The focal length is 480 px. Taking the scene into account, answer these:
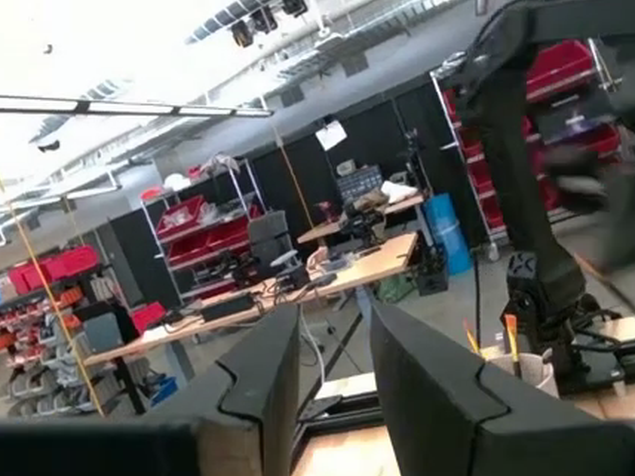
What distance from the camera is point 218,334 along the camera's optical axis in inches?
197.91

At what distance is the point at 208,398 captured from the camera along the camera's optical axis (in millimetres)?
63

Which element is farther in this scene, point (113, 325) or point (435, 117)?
point (435, 117)

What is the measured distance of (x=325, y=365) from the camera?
3302 mm

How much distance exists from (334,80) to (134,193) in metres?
2.39

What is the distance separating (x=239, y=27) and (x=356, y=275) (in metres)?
2.54

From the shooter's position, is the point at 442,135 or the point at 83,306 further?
the point at 442,135

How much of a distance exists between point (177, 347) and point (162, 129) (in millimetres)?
2868

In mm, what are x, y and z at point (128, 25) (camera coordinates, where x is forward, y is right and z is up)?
(3182, -1280, 1433)

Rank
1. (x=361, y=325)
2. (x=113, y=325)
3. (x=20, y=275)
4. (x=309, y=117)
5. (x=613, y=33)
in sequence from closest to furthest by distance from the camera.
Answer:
(x=613, y=33)
(x=113, y=325)
(x=20, y=275)
(x=361, y=325)
(x=309, y=117)

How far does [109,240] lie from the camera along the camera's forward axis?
4.91 metres

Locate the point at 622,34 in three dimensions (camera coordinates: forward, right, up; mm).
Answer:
(402, 247, 165)

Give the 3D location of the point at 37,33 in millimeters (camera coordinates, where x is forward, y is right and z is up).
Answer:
(2889, -1739, 1272)

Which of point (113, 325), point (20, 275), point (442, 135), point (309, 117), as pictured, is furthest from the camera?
point (309, 117)

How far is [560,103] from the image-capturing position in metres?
3.79

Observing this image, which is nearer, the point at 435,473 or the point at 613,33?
the point at 435,473

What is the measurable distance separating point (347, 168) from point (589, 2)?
4.22m

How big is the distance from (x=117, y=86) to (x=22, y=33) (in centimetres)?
101.3

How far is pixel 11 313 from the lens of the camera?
278.8cm

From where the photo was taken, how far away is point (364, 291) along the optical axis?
7.515ft

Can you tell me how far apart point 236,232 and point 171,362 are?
2.30 meters

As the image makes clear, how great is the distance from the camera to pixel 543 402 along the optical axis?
0.06 m

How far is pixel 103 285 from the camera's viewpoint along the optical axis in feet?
9.21
